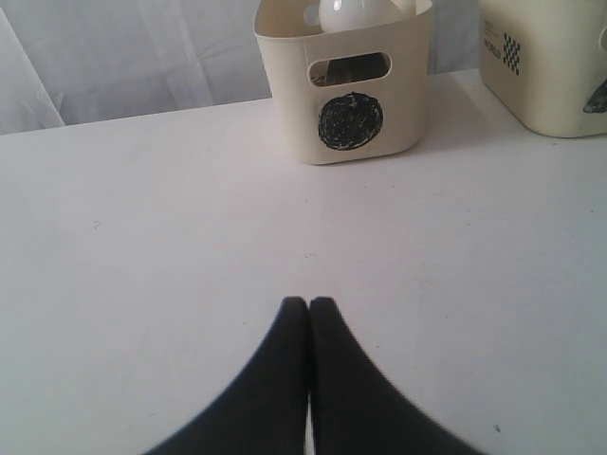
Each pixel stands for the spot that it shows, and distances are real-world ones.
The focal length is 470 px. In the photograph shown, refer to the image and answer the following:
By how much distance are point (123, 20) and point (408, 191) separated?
1.728 feet

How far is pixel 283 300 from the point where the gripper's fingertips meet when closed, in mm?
236

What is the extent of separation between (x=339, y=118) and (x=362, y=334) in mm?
232

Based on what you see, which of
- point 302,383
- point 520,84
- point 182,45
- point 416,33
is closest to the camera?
point 302,383

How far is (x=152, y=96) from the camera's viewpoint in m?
0.777

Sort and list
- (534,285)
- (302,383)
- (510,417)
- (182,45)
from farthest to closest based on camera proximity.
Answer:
(182,45)
(534,285)
(510,417)
(302,383)

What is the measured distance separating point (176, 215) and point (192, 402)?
225mm

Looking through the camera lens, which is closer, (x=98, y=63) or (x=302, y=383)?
(x=302, y=383)

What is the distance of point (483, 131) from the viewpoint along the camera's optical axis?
529 mm

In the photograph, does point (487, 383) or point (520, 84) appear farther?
point (520, 84)

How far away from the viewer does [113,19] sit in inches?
27.99

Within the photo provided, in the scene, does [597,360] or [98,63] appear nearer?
[597,360]

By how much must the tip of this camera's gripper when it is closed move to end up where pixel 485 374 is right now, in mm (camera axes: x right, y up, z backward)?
(107, -68, -160)

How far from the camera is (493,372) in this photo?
28.0cm

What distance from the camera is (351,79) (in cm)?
45.5

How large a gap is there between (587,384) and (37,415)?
1.090ft

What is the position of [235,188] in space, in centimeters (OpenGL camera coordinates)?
(-7.3, 2.0, -50.7)

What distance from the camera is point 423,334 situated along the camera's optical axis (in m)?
0.311

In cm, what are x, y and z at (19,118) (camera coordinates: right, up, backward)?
(-48.1, 15.1, -80.2)

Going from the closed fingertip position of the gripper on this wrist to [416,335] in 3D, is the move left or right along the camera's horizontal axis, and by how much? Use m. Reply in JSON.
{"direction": "right", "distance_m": 0.074}

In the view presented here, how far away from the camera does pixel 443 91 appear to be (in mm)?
637

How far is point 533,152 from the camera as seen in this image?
1.569 ft

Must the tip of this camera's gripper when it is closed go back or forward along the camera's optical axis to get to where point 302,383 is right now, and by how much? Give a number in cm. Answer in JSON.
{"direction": "back", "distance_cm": 3.8}

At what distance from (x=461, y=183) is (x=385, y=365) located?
22.2 centimetres

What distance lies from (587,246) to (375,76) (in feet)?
0.775

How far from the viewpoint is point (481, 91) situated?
0.619 meters

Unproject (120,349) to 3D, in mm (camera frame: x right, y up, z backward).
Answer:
(-130, -102, -337)
